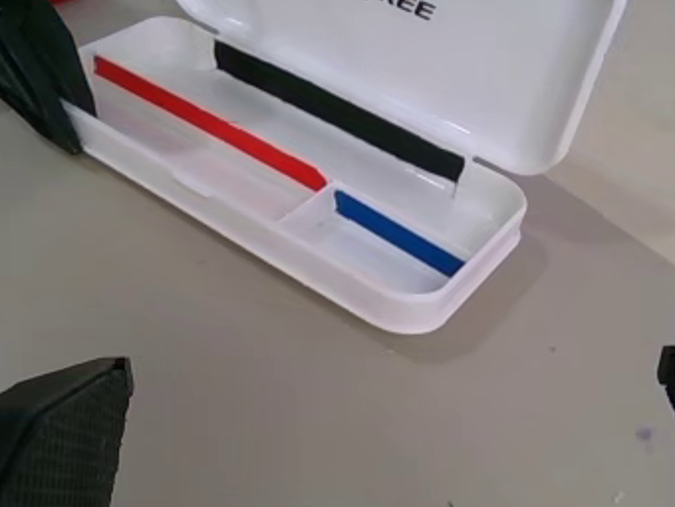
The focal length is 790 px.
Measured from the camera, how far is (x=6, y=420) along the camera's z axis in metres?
0.07

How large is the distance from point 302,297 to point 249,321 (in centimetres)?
2.3

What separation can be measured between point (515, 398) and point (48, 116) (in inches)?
7.94

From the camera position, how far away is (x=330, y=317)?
10.74 inches

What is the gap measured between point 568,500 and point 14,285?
19.0 centimetres

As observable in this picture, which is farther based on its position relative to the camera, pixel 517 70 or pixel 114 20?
pixel 114 20

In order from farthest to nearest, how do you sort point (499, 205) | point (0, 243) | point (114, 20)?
point (114, 20)
point (499, 205)
point (0, 243)

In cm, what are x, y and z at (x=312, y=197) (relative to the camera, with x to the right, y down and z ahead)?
(-0.9, -2.1, 29.9)

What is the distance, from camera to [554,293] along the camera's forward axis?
0.30m

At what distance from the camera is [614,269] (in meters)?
0.32

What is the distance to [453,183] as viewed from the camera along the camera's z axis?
0.33 m

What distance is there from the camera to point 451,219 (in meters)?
0.32

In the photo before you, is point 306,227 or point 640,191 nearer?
point 306,227

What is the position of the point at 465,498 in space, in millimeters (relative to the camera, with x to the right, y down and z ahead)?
(39, 74, 231)

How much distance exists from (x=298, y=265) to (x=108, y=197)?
0.08m

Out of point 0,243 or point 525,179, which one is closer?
point 0,243

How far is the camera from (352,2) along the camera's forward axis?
12.66 inches

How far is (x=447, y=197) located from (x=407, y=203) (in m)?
0.02

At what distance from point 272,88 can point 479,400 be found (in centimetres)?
17.4

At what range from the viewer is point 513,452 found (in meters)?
0.24

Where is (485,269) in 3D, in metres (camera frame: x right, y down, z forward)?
(0.055, 0.006, 0.291)

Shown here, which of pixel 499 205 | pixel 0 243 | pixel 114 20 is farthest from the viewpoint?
pixel 114 20

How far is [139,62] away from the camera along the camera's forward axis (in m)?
0.36
